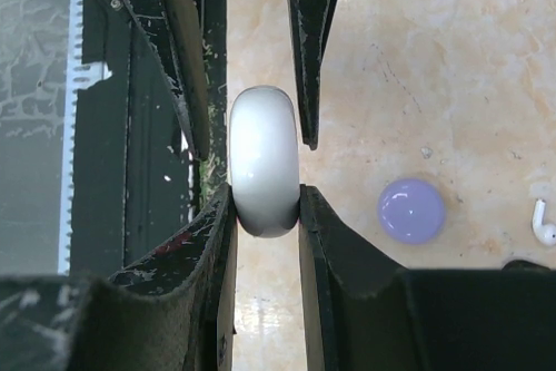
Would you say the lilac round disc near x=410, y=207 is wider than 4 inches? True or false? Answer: False.
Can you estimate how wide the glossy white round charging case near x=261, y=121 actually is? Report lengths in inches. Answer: About 0.8 inches.
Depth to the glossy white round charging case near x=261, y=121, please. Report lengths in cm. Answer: 12.7 centimetres from the camera.
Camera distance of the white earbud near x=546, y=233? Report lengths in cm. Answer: About 31.0 centimetres from the camera.
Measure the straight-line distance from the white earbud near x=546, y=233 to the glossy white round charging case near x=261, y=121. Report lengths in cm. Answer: Roughly 27.7 centimetres in a straight line.
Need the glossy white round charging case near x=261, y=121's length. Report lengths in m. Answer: Roughly 0.045 metres at its longest.
